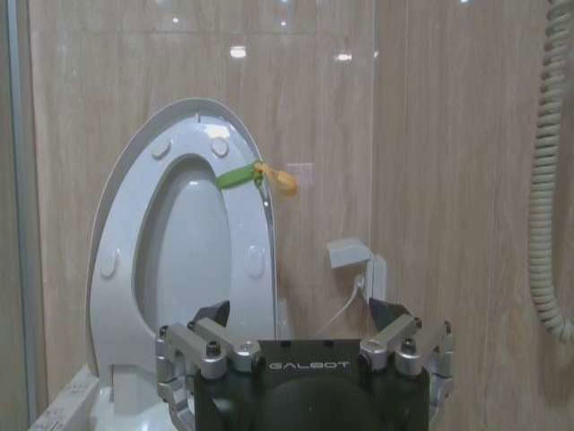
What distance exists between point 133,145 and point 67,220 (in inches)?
19.22

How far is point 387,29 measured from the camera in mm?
791

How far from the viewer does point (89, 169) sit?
916mm

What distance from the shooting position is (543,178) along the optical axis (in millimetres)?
276

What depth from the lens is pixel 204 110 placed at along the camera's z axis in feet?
2.181

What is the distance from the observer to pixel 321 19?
89.3 centimetres

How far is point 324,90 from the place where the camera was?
91.1 cm

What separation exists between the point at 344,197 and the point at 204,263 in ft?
1.596

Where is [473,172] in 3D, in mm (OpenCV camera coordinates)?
(282, -53, 436)

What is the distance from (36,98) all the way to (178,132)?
0.627 m

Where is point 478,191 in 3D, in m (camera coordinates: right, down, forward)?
(0.281, -0.030, 0.424)

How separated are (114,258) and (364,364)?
1.919 ft

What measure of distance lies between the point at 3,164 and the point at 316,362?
1143 millimetres

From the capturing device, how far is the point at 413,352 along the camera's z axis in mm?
142

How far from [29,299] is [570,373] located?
1.269 m

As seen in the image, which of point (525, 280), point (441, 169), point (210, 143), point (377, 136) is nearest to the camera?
point (525, 280)

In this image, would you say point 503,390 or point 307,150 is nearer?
point 503,390

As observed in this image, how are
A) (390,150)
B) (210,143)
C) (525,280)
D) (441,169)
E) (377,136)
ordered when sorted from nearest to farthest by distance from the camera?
(525,280), (441,169), (210,143), (390,150), (377,136)

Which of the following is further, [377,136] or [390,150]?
[377,136]

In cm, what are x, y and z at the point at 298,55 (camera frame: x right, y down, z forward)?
(3.1, -38.3, 90.1)

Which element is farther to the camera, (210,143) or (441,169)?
(210,143)

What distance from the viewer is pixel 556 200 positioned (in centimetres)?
28.0

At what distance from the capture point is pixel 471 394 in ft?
1.407
